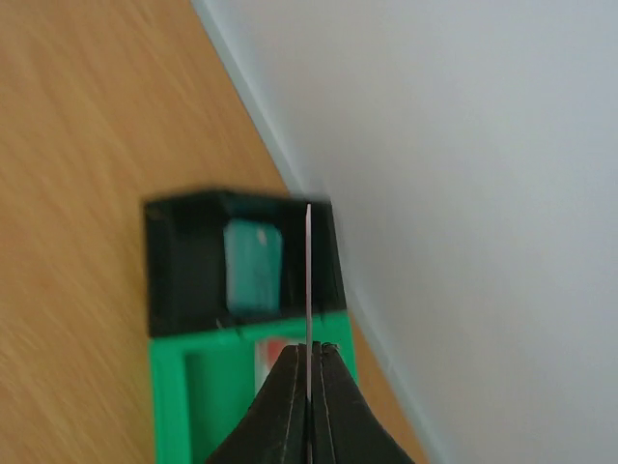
1. After spinning the image half a turn, is the black tray at <174, 271> on the left-hand side?
no
2. For the black tray at <174, 271> to come late in a sideways sweep across the picture, which side should the sweep start on, left or right?
right
